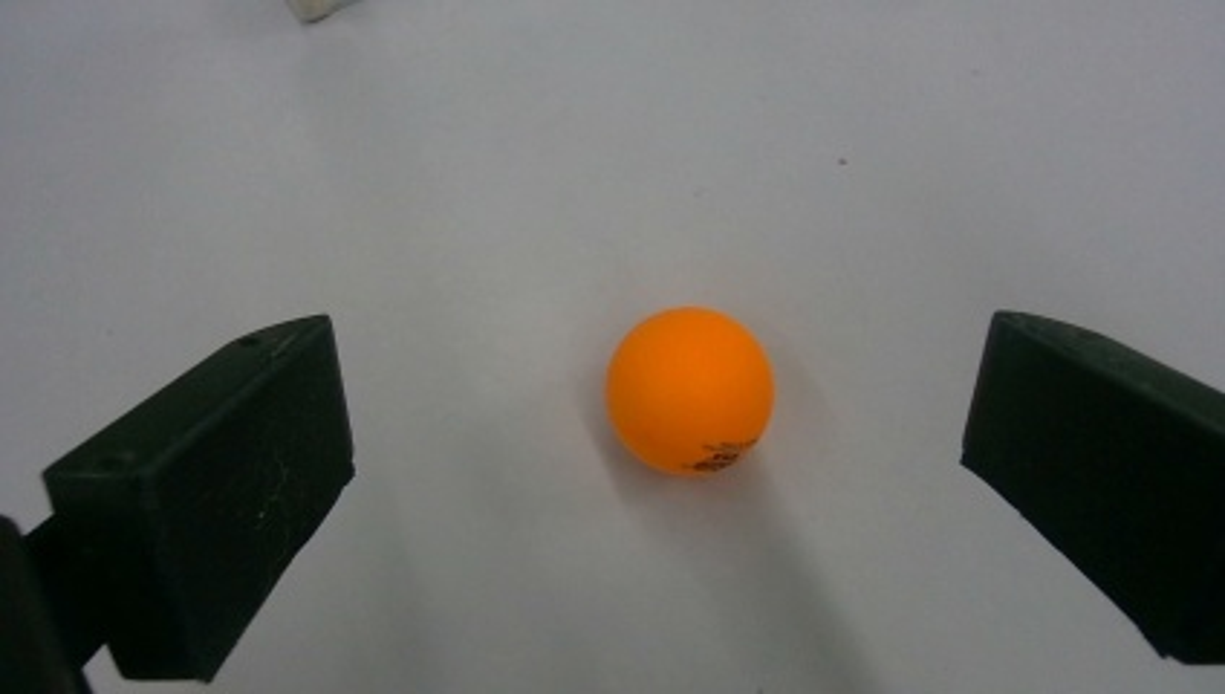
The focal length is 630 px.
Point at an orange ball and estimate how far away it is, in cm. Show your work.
Pixel: (691, 383)
Edge pixels: (630, 331), (747, 448)
Apparent size = √((747 - 630)² + (448 - 331)²) = 165 px
Physical size ≈ 3.7 cm
Distance from the camera = focal length · physical size / apparent size = 630 · 3.7 / 165 = 14.1 cm
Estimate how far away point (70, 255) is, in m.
0.198
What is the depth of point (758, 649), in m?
0.150
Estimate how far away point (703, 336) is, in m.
0.141
